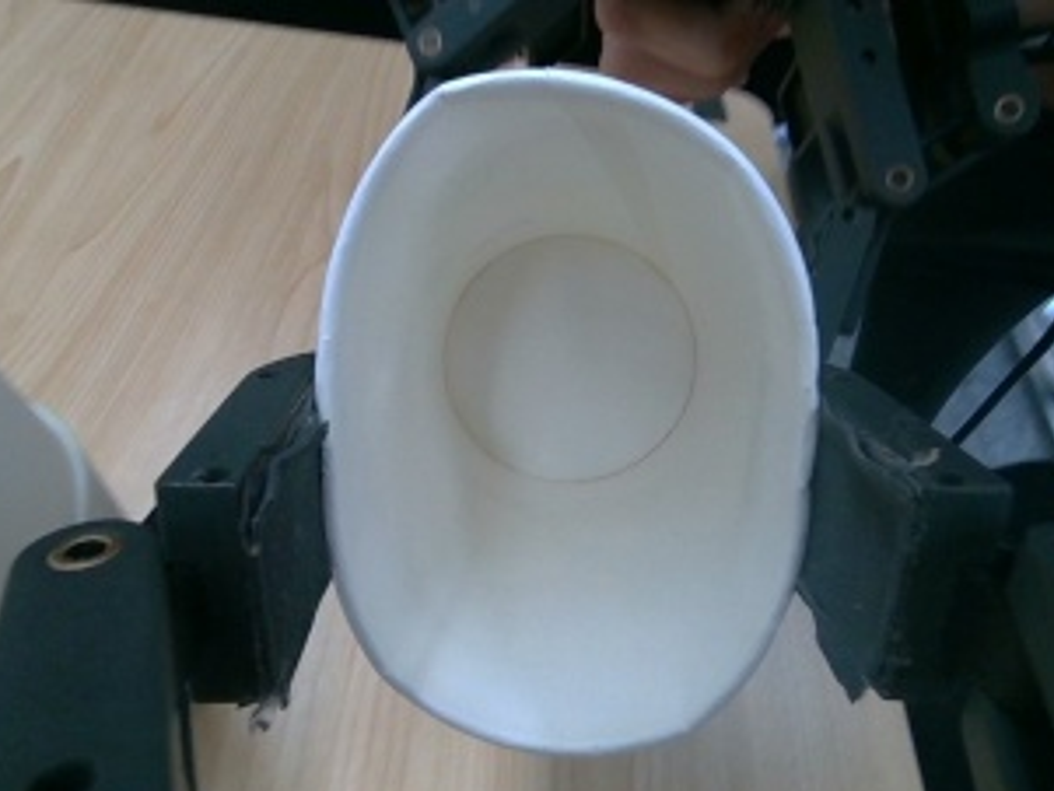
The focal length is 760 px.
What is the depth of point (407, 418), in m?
0.11
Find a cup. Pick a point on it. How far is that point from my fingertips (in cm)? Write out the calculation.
Where the fingertips would meet: pixel (569, 463), depth ≈ 11.2 cm
Cup: pixel (565, 351), depth ≈ 13.0 cm
Ahead = object depth - fingertip depth = 13.0 - 11.2 = 1.8 cm
Right of the fingertips ≈ 0.1 cm
Down from the fingertips ≈ -1.8 cm
Total distance = √(ahead² + right² + down²) = √(1.8² + 0.1² + (-1.8)²) = 2.5 cm
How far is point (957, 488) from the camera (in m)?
0.07
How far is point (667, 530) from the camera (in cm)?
11.4
